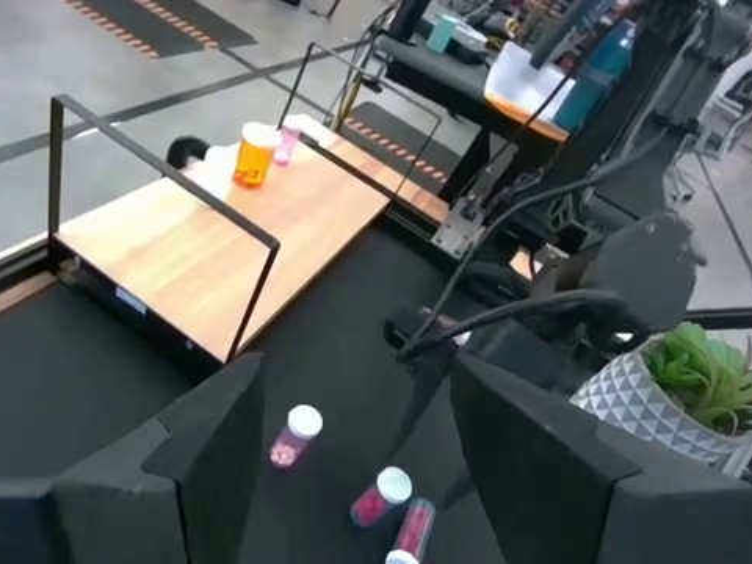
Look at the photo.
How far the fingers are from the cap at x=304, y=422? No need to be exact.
Around 12 in to the cap at x=304, y=422.
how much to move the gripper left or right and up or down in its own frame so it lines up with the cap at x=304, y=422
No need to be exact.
The gripper should go 1 in left and 7 in down.
